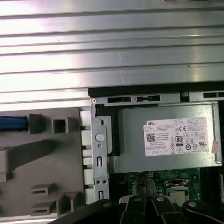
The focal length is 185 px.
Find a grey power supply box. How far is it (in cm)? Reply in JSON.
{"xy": [171, 138], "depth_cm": 22.2}
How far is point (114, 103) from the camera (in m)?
0.212
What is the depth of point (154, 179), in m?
0.358
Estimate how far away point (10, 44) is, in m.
0.379
